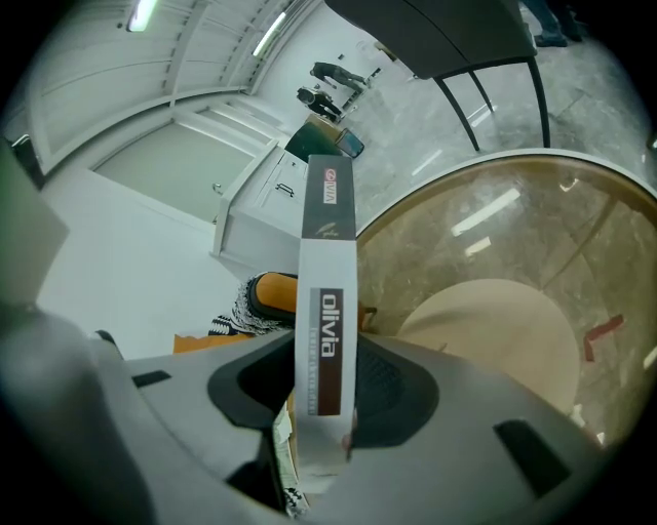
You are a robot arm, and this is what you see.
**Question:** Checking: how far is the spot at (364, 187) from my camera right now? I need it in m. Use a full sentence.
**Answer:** From the viewpoint of this photo, the spot at (364, 187) is 1.142 m away.

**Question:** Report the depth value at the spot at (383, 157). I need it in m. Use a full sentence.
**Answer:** The depth of the spot at (383, 157) is 1.074 m.

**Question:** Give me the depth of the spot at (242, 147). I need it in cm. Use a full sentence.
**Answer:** The camera is separated from the spot at (242, 147) by 183.4 cm.

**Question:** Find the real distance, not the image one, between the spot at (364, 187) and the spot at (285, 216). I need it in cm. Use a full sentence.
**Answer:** The Euclidean distance from the spot at (364, 187) to the spot at (285, 216) measures 69.8 cm.

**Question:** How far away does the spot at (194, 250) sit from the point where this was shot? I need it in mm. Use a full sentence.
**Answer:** Measured from the camera, the spot at (194, 250) is 831 mm away.

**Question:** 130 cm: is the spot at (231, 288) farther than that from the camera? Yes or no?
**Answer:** No

